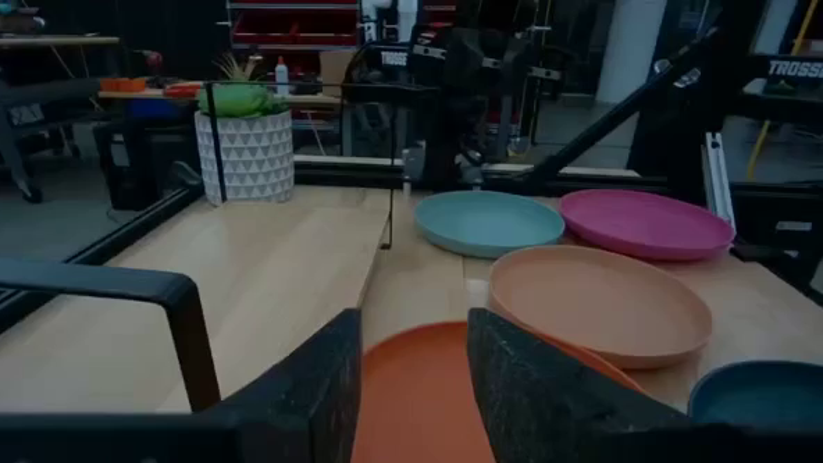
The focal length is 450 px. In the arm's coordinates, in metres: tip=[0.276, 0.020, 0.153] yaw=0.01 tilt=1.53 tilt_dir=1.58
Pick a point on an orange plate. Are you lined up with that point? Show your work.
Orange plate: at (420, 419)
Where the gripper would land, going straight down: below the image
Error right in the image ≈ 0.019 m
Error up in the image ≈ 0.138 m
Image right, in the arm's axes = (cos(yaw), sin(yaw)) = (cos(0.01), sin(0.01)) = (1.000, 0.010)
Image up, in the arm's axes = (-sin(yaw), cos(yaw)) = (-0.010, 1.000)
Move = error right * image right + error up * image up = 0.019 * (1.000, 0.010) + 0.138 * (-0.010, 1.000) = (0.018, 0.138) m
Goal = tip + move = (0.276, 0.020) + (0.018, 0.138) = (0.294, 0.158) m
Length of the move = sqrt(0.018^2 + 0.138^2) = 0.139 m
Lined up (within 0.02 m)? 0.139 >= 0.02, so no
